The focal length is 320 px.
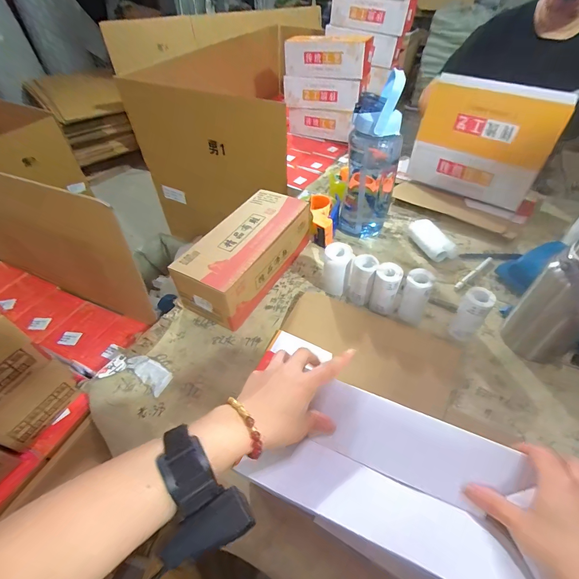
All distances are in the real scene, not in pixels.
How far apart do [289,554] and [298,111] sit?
1.528m

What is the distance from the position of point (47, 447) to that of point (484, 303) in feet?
2.487

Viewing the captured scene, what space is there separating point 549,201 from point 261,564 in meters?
1.144

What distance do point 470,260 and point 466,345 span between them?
0.247 metres

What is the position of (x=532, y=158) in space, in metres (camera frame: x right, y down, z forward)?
(0.580, -0.311, 0.767)

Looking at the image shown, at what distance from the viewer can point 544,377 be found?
21.14 inches

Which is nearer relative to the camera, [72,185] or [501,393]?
[501,393]

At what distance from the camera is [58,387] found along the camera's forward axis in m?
0.537

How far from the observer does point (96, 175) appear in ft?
8.010

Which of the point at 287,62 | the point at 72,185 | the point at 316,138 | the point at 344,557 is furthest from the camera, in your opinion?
the point at 72,185

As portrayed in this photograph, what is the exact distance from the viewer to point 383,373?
52.0 cm

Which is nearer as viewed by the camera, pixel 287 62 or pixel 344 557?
pixel 344 557

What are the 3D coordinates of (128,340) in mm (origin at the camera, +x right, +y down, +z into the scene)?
(-335, 107, 670)

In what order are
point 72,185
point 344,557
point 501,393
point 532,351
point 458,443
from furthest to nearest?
point 72,185, point 532,351, point 501,393, point 344,557, point 458,443

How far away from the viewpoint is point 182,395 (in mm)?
527

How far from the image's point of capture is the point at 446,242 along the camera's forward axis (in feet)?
2.349

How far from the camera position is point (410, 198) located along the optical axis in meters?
0.900

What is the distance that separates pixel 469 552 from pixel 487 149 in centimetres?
86.0

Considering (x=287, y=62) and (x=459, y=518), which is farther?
(x=287, y=62)

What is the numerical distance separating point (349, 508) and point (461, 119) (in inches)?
35.58

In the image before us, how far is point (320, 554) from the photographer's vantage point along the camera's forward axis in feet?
1.318

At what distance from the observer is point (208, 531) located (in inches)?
9.86

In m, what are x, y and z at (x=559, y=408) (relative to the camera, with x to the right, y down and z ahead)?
(0.410, 0.182, 0.489)
